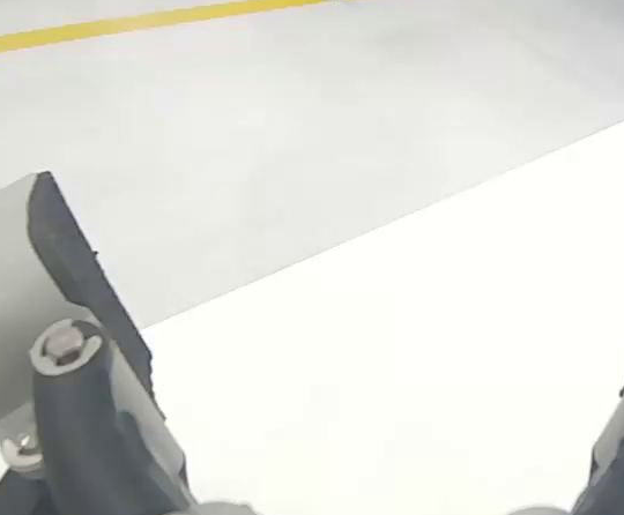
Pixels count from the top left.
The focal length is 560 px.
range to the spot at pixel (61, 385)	0.08 meters
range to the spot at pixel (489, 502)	0.30 meters
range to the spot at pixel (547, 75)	1.83 meters
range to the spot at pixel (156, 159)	1.38 meters
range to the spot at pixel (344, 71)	1.72 meters
